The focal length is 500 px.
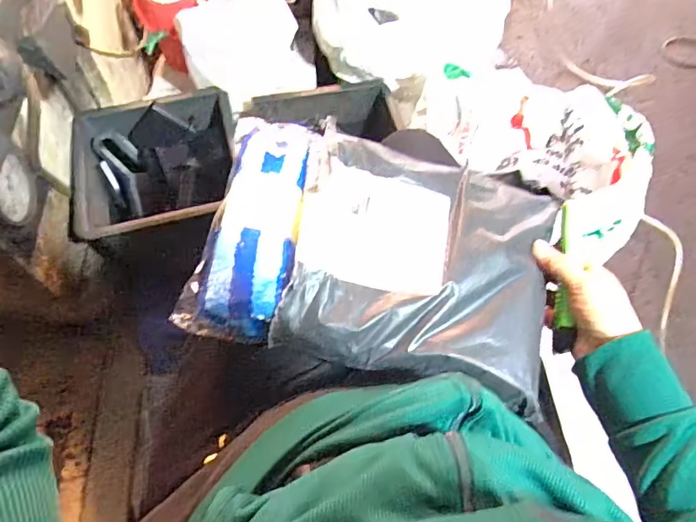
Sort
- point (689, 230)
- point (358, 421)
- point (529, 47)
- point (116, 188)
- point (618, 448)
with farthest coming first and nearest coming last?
1. point (529, 47)
2. point (689, 230)
3. point (116, 188)
4. point (618, 448)
5. point (358, 421)

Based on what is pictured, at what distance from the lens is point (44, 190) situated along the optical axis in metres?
0.722

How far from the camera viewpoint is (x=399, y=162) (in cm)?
44.5

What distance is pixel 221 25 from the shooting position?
0.809 metres

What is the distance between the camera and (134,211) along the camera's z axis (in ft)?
2.617

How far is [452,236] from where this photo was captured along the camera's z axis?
0.437m

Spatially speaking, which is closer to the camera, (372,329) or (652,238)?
(372,329)

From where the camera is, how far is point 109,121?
2.754 ft

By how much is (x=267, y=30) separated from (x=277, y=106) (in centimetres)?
13.0

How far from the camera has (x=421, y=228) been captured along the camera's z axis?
0.439 metres

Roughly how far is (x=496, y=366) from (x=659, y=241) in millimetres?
999

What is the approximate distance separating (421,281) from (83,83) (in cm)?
67.5

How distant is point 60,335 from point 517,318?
737 mm

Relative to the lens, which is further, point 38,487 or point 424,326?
point 424,326

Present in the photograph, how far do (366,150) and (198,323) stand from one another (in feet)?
0.680

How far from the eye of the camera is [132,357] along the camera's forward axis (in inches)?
35.29

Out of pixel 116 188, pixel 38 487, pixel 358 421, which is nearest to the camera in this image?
pixel 38 487

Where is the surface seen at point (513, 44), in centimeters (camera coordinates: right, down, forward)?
(55.4, -72.3, 165.8)

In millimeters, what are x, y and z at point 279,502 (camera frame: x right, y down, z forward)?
(-39, 135, 278)

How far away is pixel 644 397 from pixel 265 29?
0.782 m

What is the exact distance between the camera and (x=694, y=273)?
1284 millimetres

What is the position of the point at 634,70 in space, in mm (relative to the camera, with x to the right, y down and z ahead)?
(867, -576, 1501)

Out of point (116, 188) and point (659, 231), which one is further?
point (659, 231)
